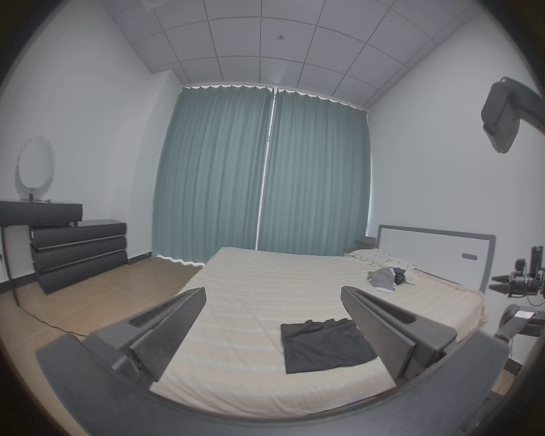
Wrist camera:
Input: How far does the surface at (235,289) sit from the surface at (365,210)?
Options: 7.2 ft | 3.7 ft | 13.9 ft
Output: 7.2 ft
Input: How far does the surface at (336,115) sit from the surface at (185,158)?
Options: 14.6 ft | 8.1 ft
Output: 8.1 ft
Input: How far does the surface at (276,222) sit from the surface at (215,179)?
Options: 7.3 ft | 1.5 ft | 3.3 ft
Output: 3.3 ft
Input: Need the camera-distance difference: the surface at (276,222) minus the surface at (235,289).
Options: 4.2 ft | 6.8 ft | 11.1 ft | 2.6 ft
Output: 4.2 ft
